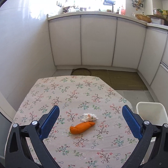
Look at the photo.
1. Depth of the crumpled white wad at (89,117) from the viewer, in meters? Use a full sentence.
The camera sees the crumpled white wad at (89,117) at a depth of 0.287 meters.
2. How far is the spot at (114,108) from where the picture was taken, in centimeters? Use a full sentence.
The distance from the camera to the spot at (114,108) is 33.4 centimeters.
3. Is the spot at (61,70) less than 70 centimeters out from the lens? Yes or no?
No.
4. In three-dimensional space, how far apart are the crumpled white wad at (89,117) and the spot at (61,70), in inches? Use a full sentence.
distance from the crumpled white wad at (89,117) to the spot at (61,70) is roughly 38.3 inches
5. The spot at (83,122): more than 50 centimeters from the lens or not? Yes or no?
No.
